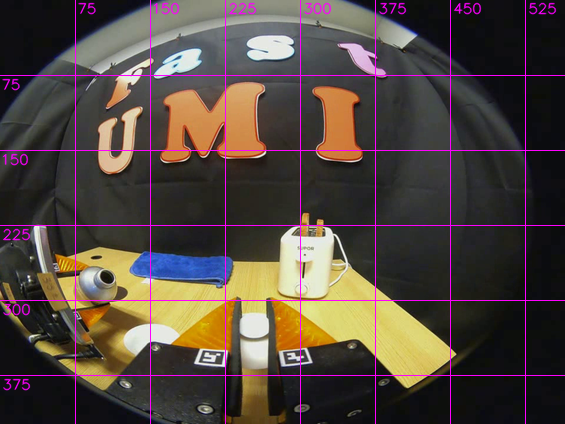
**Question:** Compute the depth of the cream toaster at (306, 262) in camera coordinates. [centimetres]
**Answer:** 40.3 cm

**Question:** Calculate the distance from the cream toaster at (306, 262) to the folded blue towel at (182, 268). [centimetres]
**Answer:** 39.6 cm

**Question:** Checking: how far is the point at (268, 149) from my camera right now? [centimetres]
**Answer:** 56.1 cm

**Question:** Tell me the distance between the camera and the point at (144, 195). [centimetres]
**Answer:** 56.4 cm

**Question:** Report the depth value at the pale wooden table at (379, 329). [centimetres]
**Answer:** 26.6 cm

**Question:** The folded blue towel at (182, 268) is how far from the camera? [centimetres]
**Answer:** 51.3 cm

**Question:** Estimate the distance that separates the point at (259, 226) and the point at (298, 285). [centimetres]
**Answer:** 27.6 cm

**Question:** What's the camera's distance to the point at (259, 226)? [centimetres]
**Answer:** 61.5 cm

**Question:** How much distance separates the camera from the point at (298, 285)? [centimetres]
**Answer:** 40.6 cm

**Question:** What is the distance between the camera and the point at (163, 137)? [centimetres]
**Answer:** 52.6 cm

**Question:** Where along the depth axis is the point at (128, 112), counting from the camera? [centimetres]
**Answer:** 47.7 cm

